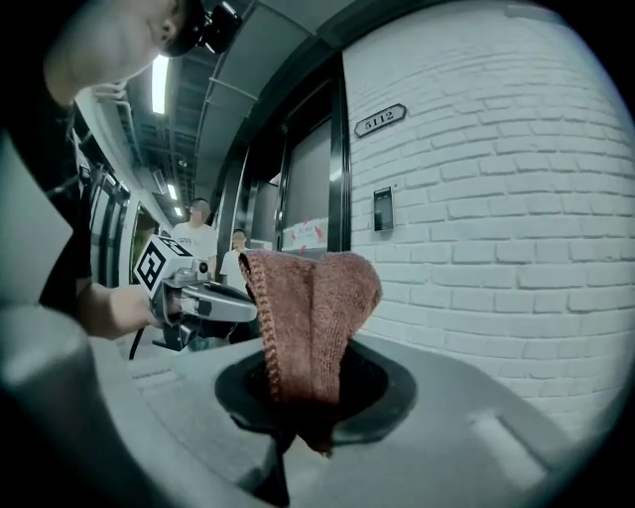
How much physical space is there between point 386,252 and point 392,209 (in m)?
0.148

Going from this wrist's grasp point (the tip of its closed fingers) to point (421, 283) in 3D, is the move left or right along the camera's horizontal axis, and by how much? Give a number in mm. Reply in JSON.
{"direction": "right", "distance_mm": 323}

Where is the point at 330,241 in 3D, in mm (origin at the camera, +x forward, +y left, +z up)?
(637, -53, 52)

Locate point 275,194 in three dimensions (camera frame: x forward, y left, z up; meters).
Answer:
(2.283, 0.699, 0.950)

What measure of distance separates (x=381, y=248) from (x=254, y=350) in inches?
20.38

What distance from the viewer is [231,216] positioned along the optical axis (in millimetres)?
2235

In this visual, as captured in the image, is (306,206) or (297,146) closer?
(306,206)

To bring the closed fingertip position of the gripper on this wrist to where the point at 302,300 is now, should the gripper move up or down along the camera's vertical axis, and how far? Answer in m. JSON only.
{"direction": "up", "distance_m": 0.028}

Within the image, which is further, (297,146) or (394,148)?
(297,146)

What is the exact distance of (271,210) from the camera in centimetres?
223.6

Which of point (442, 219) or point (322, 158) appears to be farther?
point (322, 158)

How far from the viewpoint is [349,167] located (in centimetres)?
63.6

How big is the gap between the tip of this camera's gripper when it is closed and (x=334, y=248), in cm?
52.2

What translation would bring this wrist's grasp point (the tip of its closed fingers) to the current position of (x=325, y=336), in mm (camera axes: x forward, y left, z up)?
(-35, -11, 10)

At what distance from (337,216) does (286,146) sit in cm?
143.1

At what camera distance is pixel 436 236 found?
1.260ft

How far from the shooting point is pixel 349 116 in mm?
668

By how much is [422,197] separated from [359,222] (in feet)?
0.819

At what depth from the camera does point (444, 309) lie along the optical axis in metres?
0.347

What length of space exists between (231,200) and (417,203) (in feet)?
8.750

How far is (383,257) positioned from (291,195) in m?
1.159

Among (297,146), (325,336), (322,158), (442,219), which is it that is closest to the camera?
(325,336)

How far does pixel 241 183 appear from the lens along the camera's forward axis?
2.131 m

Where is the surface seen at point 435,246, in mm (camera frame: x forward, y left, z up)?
(385, -350, 22)

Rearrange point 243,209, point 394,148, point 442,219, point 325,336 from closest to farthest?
point 325,336, point 442,219, point 394,148, point 243,209

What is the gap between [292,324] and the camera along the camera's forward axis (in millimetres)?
70

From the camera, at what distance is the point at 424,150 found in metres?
0.405
